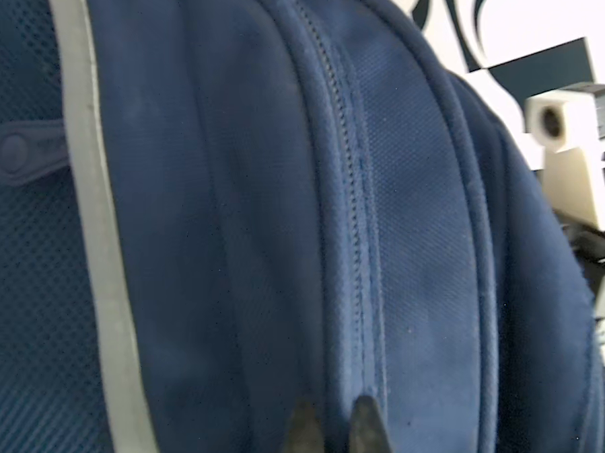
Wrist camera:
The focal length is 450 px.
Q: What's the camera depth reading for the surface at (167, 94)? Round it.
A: 10 cm
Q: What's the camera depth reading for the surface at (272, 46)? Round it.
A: 9 cm
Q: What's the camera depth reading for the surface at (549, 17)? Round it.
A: 57 cm
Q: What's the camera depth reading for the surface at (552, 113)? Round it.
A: 26 cm
